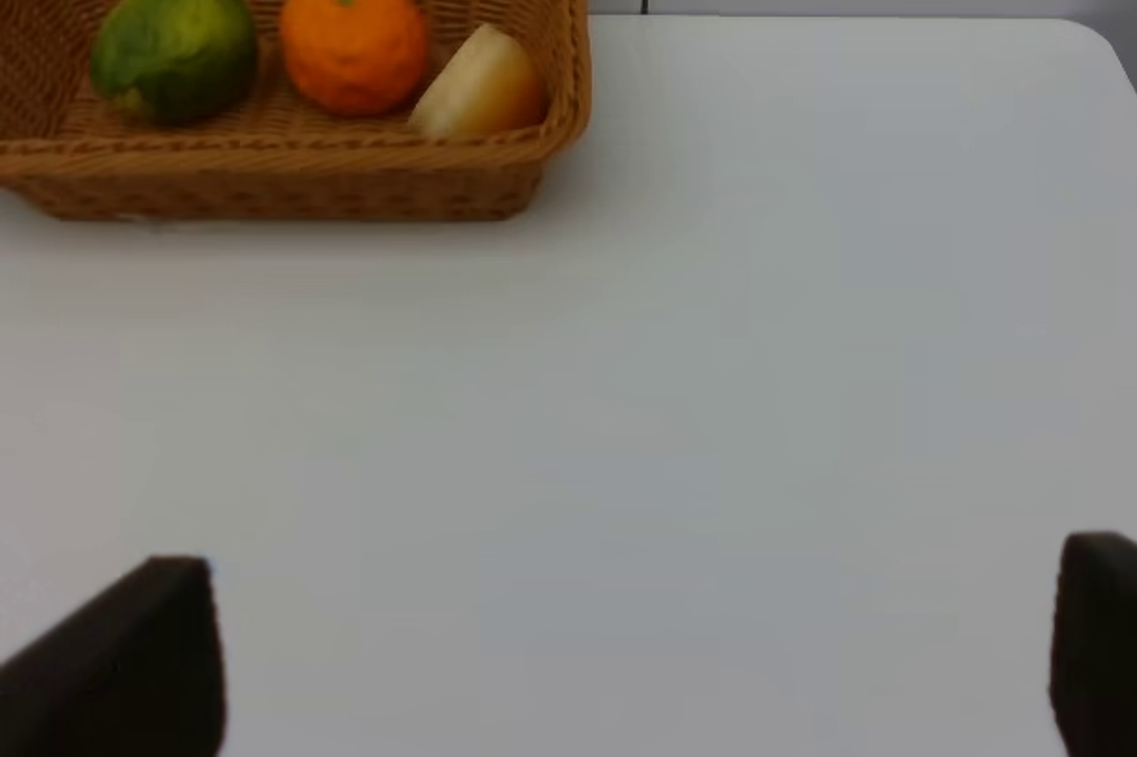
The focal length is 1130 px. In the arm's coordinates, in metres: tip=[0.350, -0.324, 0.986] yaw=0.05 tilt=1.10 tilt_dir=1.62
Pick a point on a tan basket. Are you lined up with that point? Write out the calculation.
Tan basket: pixel (276, 158)
Going straight down, the gripper lands: below the picture
Error right in the picture ≈ -0.138 m
Error up in the picture ≈ 0.306 m
Picture right, in the arm's axes = (cos(yaw), sin(yaw)) = (cos(0.05), sin(0.05)) = (0.999, 0.050)
Picture up, in the arm's axes = (-sin(yaw), cos(yaw)) = (-0.050, 0.999)
Move = error right * picture right + error up * picture up = -0.138 * (0.999, 0.050) + 0.306 * (-0.050, 0.999) = (-0.153, 0.299) m
Target = tip + move = (0.350, -0.324) + (-0.153, 0.299) = (0.197, -0.025) m
Distance to move = sqrt((-0.153)^2 + 0.299^2) = 0.336 m
Lined up (within 0.02 m)? 0.336 >= 0.02, so no
